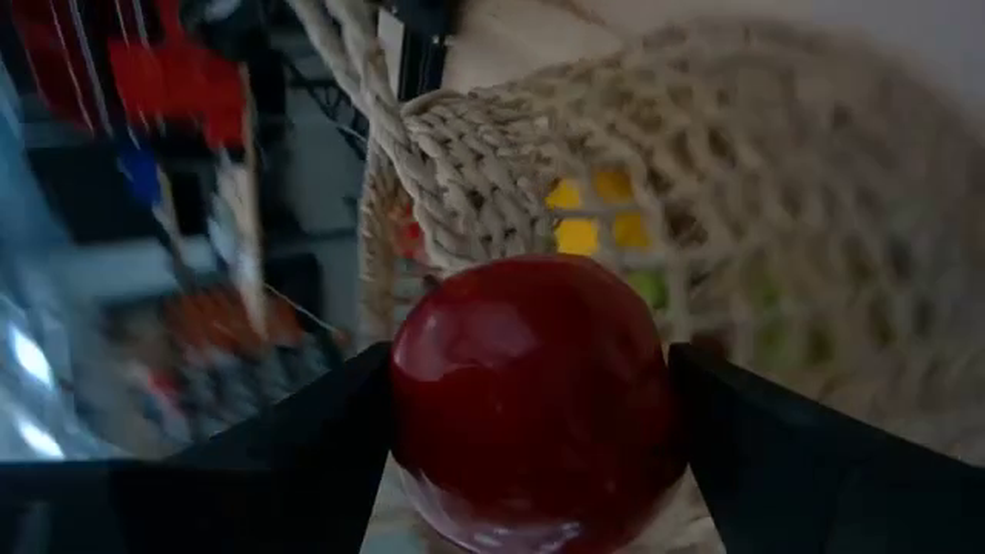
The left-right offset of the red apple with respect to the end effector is 0.5 centimetres to the left.
